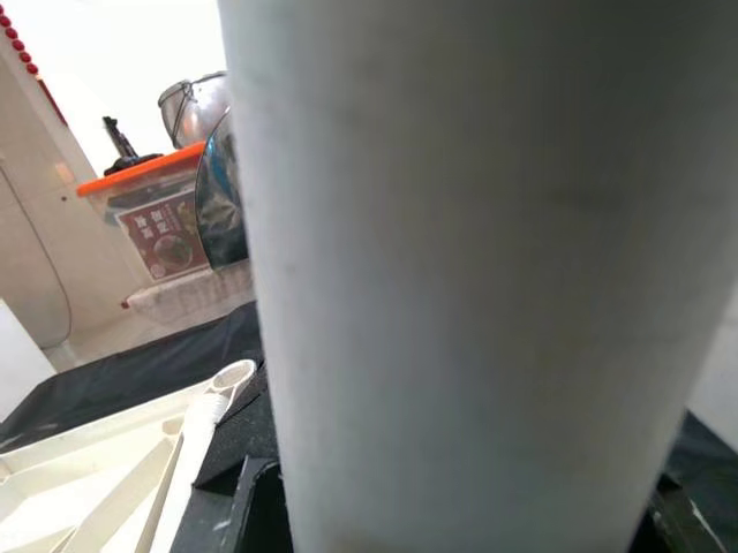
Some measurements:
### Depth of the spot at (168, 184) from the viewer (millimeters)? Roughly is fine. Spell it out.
One thousand fifty-four millimetres.

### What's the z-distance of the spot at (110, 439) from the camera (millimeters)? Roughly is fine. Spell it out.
Five hundred twenty-one millimetres.

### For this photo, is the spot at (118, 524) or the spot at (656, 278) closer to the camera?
The spot at (656, 278).

